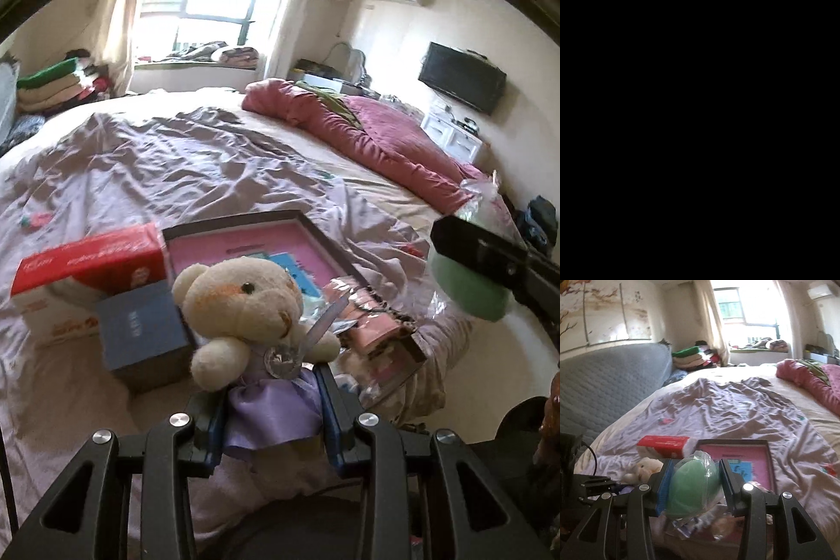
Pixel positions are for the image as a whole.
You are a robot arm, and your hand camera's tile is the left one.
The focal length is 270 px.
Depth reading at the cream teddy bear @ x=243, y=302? Somewhere near 9.8 cm.
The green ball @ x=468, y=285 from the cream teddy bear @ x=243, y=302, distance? Looks like 9.7 cm.
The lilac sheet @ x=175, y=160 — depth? It's about 54.0 cm away.
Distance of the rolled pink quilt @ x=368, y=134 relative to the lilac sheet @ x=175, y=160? Roughly 72.2 cm.
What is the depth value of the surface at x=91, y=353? That's 21.9 cm.
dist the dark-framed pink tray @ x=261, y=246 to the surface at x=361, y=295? I'd say 17.2 cm.
